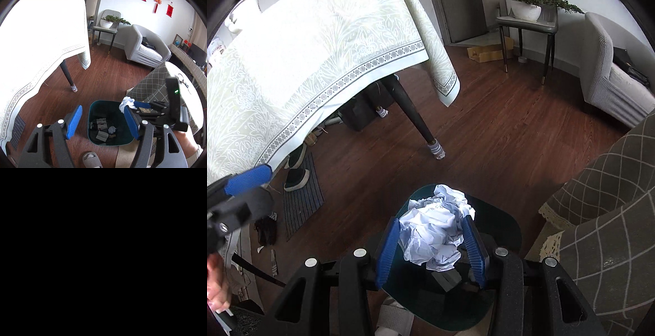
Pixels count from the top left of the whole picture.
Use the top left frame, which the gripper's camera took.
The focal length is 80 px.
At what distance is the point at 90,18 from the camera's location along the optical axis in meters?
2.077

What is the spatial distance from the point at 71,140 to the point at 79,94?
41.6cm

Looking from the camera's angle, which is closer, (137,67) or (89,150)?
(89,150)

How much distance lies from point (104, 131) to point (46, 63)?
1.847 ft

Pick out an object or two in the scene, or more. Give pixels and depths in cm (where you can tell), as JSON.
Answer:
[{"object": "small paper wad", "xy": [111, 129], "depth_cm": 52.1}, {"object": "bin", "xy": [89, 124]}, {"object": "cream cloth", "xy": [32, 45]}, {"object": "checked sofa cover", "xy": [152, 82], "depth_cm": 39.2}, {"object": "dark leg", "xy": [67, 75], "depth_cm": 53.2}]

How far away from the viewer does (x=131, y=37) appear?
96.5 centimetres

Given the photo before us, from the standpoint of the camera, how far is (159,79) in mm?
346

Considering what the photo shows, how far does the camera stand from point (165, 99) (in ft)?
0.805

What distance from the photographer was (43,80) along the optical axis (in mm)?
204

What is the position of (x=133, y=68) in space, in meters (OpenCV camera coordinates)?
(0.483, -0.270, 1.166)

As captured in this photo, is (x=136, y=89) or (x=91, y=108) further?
(x=136, y=89)

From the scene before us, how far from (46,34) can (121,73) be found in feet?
3.159

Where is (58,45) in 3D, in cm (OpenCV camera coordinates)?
(-16.3, -15.0, 23.5)

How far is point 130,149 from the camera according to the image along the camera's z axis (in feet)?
1.487

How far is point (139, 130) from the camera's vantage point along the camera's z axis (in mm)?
66

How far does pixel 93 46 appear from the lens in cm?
143.3

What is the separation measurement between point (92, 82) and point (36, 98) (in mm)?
628

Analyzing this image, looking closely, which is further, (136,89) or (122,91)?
(122,91)
